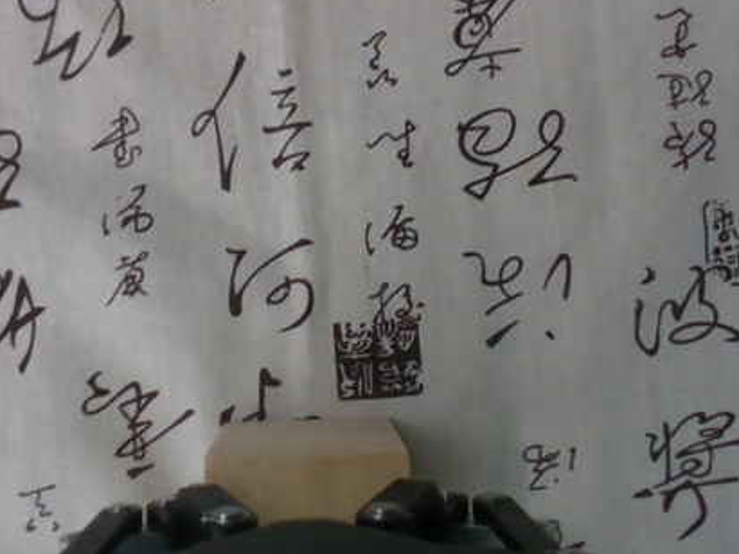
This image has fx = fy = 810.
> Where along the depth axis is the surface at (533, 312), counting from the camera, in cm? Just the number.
30.1
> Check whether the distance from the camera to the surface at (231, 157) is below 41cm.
yes
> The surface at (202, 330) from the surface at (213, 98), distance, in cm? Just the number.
8.5
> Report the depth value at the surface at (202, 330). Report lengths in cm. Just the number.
29.1
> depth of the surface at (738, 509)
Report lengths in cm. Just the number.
30.4
